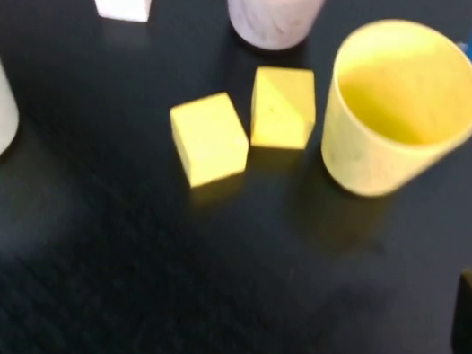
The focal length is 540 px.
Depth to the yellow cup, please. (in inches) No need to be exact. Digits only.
14

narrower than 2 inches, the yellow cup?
No

